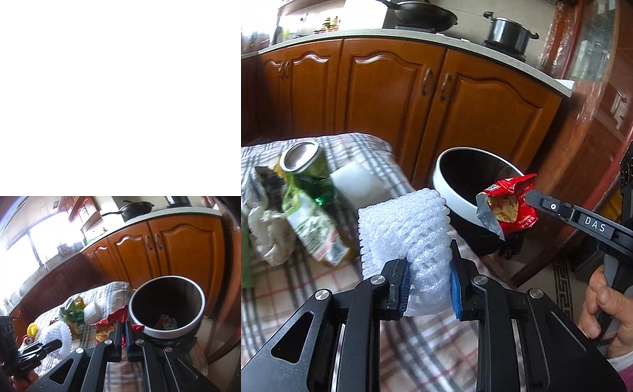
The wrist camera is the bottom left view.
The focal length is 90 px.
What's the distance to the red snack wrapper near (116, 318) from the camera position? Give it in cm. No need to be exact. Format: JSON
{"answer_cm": 14}
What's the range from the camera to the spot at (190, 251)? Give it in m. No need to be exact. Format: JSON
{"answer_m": 0.36}
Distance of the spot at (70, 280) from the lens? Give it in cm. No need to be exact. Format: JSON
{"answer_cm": 142}
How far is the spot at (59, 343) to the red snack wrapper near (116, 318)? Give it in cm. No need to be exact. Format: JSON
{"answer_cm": 12}
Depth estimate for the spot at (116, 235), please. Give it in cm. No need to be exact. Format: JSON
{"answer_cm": 64}
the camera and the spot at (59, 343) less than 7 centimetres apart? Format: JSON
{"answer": false}
